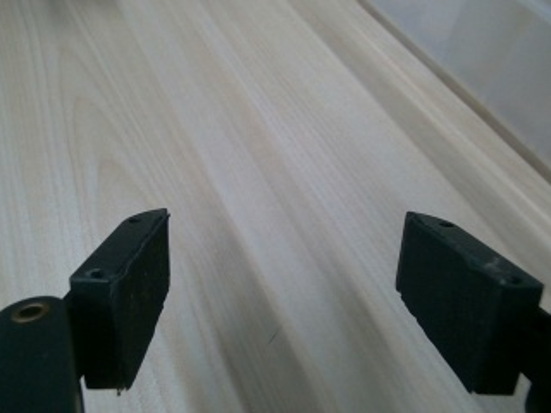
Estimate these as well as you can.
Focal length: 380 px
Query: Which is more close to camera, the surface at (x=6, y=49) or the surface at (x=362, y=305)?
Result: the surface at (x=362, y=305)
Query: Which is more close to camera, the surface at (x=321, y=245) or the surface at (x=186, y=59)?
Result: the surface at (x=321, y=245)
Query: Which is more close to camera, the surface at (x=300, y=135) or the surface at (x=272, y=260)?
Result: the surface at (x=272, y=260)
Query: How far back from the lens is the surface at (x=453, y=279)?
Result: 8 cm
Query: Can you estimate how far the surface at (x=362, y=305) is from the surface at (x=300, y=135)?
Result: 7 cm
